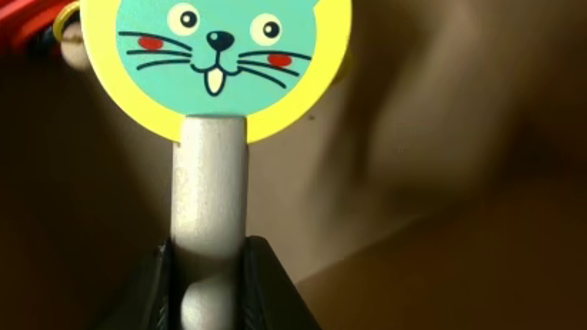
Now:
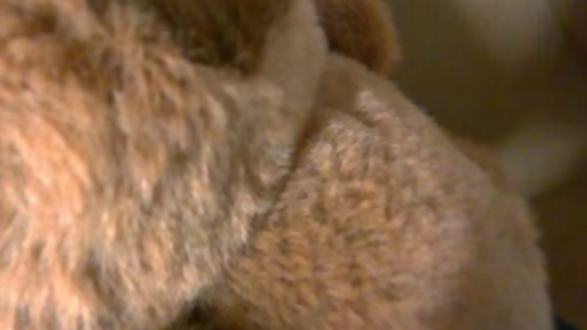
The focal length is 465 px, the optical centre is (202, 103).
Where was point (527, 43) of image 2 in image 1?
[424, 107]
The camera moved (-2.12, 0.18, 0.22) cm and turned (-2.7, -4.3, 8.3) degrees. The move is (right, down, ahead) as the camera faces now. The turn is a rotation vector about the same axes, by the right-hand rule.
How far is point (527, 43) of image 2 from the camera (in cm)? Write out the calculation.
In image 1: (424, 107)
Lens distortion: small
With the camera's turn undone = (424, 107) rotated by (2.7, 4.3, -8.3) degrees = (466, 49)
Parallax in x = 466 - 527 = -61 px
Pixels from centre = 466 - 202 = 264 px
Depth = (focal length * move right - pixels from centre * move ahead) / parallax = (465 * (-2.12) - 264 * 0.22) / (-61) = (-985.8 - 58.08) / (-61) = -1043.88 / (-61) = 17.1 cm
